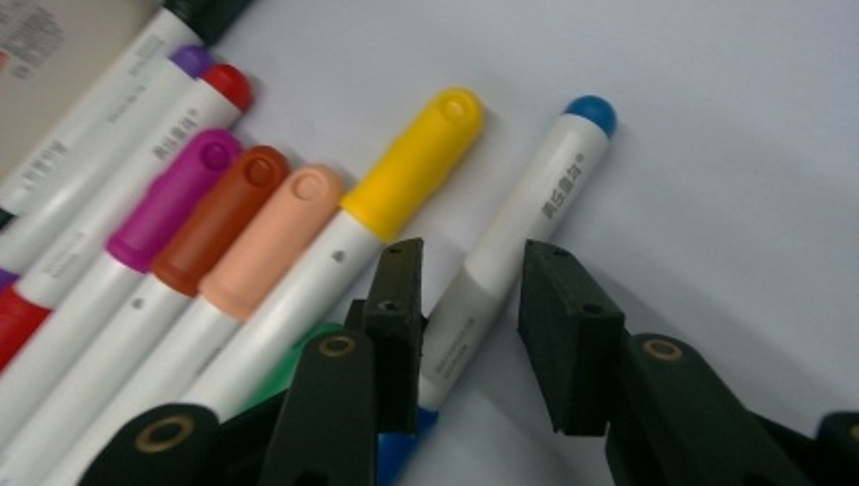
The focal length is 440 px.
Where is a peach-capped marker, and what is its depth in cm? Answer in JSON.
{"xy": [298, 209], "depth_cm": 11.6}
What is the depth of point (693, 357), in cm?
6.6
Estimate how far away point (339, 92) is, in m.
0.14
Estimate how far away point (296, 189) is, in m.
0.12
